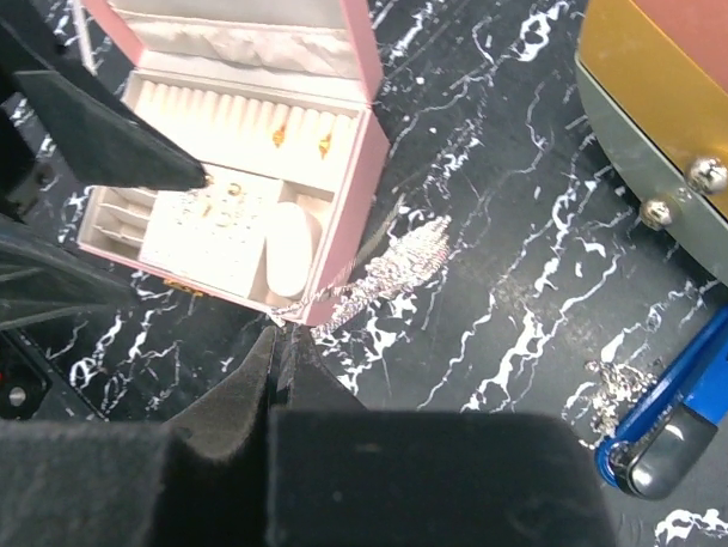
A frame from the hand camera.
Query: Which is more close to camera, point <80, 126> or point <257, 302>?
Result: point <80, 126>
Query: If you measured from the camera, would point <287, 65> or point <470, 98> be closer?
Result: point <287, 65>
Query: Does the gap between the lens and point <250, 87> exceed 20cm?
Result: Yes
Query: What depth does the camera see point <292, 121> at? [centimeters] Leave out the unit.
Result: 42
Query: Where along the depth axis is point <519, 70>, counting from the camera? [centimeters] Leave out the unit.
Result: 45
